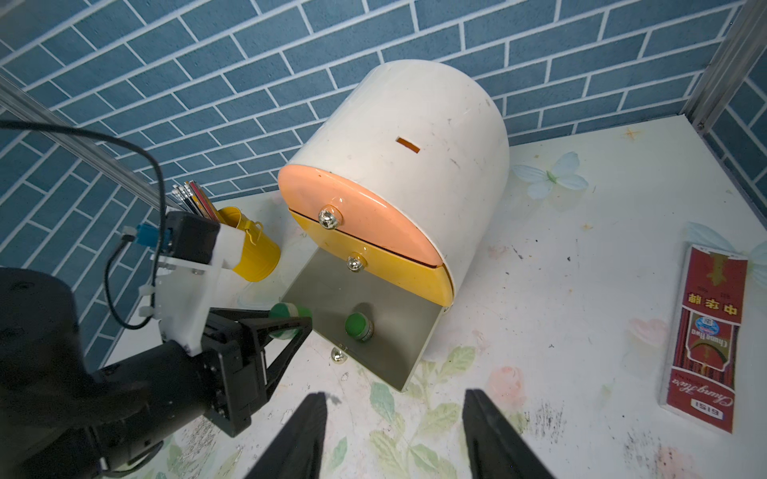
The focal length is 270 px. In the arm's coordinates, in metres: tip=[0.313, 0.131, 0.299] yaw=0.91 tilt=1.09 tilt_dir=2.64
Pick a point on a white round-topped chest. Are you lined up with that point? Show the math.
White round-topped chest: pixel (415, 124)
Spot straight below the gripper: (463, 435)
Offset right in the picture ≈ 0.011 m (measured parallel to the ground, though from here the point appears left of the landing spot)
Offset up in the picture ≈ 0.217 m
Picture right, in the arm's axes = (cos(yaw), sin(yaw)) = (cos(0.91), sin(0.91)) = (0.614, 0.790)
Picture up, in the arm's axes = (-sin(yaw), cos(yaw)) = (-0.790, 0.614)
Move = offset right × picture right + offset up × picture up = 0.011 × (0.614, 0.790) + 0.217 × (-0.790, 0.614) = (-0.165, 0.142) m
Target = tip + move = (0.313, 0.131) + (-0.165, 0.142) = (0.148, 0.273) m
Distance to move = √((-0.165)² + 0.142²) = 0.218 m
Lined up (within 0.02 m)? 0.218 ≥ 0.02, so no
